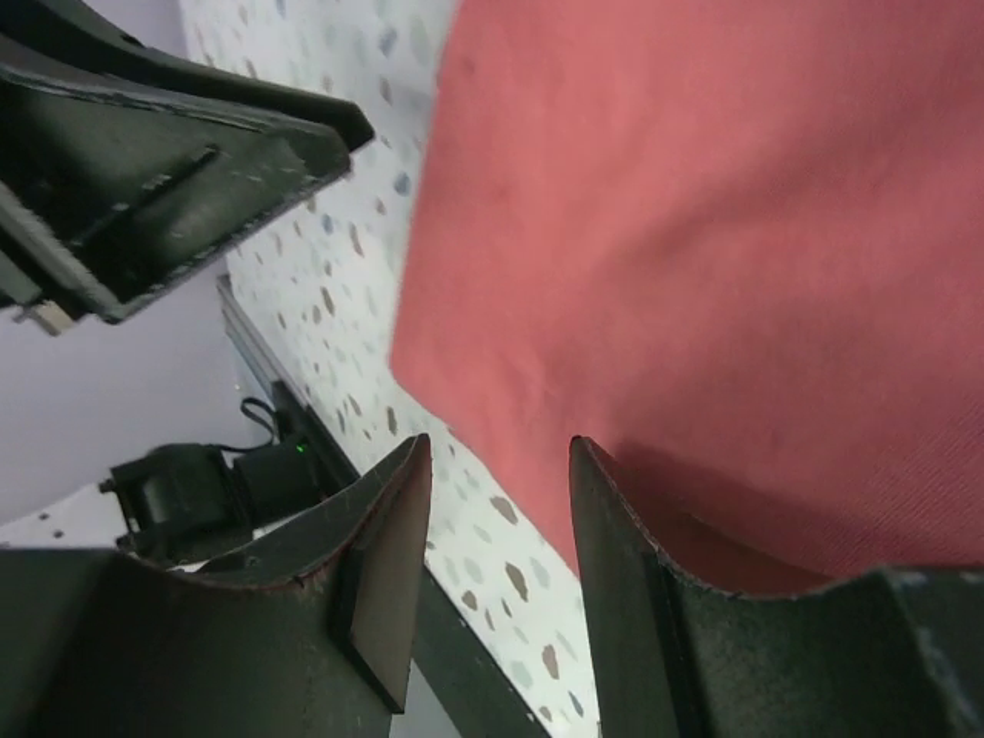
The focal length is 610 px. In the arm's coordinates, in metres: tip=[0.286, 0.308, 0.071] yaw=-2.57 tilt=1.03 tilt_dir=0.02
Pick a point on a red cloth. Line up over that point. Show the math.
Red cloth: at (698, 239)
Going straight down, the gripper lands at: (592, 418)
Error right in the picture ≈ 0.027 m
Error up in the picture ≈ 0.053 m
Picture right, in the arm's axes = (cos(yaw), sin(yaw)) = (cos(-2.57), sin(-2.57)) = (-0.841, -0.541)
Picture up, in the arm's axes = (-sin(yaw), cos(yaw)) = (0.541, -0.841)
Move = error right * picture right + error up * picture up = 0.027 * (-0.841, -0.541) + 0.053 * (0.541, -0.841) = (0.006, -0.059) m
Target = tip + move = (0.286, 0.308) + (0.006, -0.059) = (0.292, 0.249) m
Length of the move = sqrt(0.006^2 + (-0.059)^2) = 0.059 m
Lined up to begin with (within 0.02 m)? 0.059 >= 0.02, so no
